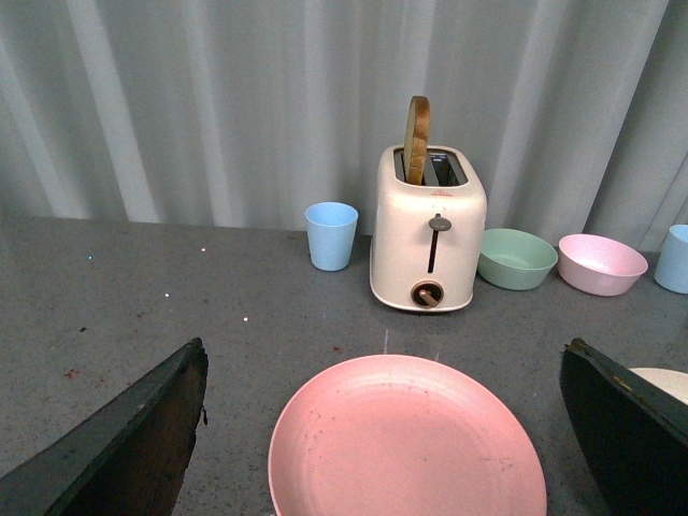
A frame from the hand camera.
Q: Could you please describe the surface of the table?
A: It is dark grey with scattered small specks, scuffs and a few reddish-brown marks.
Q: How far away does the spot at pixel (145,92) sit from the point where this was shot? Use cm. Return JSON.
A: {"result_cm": 65.3}
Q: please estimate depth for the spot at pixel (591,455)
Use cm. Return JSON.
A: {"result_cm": 8.7}
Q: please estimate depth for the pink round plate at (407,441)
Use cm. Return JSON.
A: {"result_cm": 39.7}
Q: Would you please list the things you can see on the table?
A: There is a cream toaster with a slice of bread or toast in it, a large pink plate, a partly visible cream plate, two light blue cups, a green bowl and a pink bowl.
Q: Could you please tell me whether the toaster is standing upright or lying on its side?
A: Standing upright
